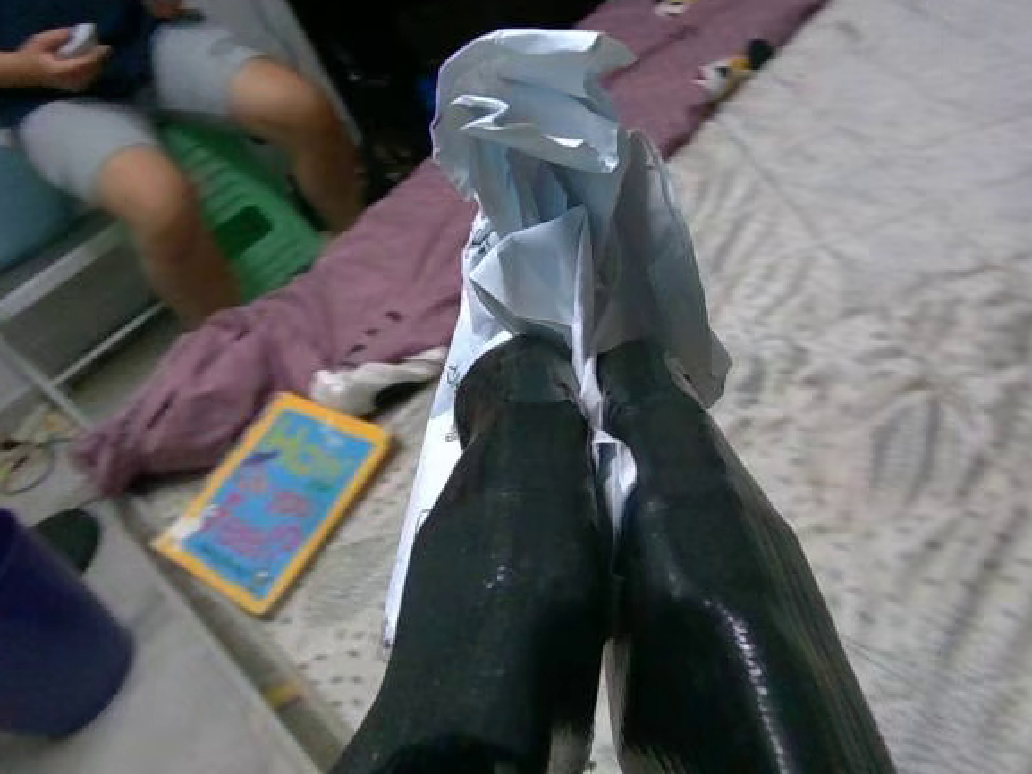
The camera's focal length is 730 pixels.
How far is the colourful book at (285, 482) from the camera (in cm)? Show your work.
True size: about 18.2 cm
Opposite edges: (207, 581), (340, 415)
Size in the image = sqrt((340 - 207)^2 + (581 - 415)^2) = 213 px
Depth = focal length * true size / size in the image = 730 * 18.2 / 213 = 62.4 cm
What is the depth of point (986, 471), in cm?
43.5
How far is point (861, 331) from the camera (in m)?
0.55
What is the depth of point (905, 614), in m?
0.39
